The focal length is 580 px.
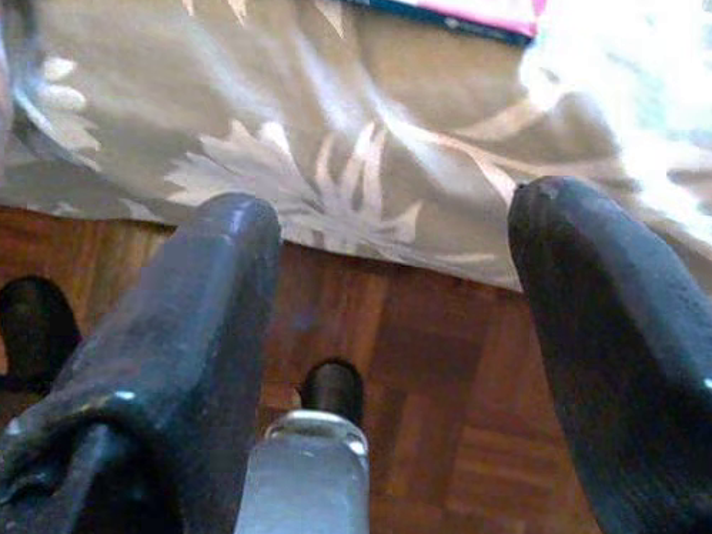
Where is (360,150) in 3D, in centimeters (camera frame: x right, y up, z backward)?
(0.2, 5.7, -28.2)

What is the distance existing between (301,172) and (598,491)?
0.250 m

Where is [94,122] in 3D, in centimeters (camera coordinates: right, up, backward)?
(-12.8, 7.1, -29.0)

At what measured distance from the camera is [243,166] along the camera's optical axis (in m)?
0.307

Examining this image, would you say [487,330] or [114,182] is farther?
[487,330]

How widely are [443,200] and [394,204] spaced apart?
1.07 inches

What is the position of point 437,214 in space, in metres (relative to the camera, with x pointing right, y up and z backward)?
(0.045, 0.029, -0.315)

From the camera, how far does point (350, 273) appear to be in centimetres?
67.5

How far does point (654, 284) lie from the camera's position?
0.207ft

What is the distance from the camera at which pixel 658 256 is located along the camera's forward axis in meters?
0.067

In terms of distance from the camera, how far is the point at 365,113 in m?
0.269

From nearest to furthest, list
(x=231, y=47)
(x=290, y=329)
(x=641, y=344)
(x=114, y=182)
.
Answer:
(x=641, y=344) < (x=231, y=47) < (x=114, y=182) < (x=290, y=329)

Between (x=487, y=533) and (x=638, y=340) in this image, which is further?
(x=487, y=533)

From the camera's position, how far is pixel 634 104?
0.849ft

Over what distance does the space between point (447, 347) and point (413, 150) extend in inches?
17.14

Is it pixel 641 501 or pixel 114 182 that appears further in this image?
pixel 114 182

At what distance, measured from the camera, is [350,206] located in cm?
32.4

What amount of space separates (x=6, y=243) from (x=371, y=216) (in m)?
0.526

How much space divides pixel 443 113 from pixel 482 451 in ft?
1.711

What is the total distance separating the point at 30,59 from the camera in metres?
0.268

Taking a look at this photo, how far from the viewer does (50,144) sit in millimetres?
302

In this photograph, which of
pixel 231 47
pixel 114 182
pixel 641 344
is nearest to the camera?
pixel 641 344

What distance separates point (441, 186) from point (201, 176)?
0.437ft
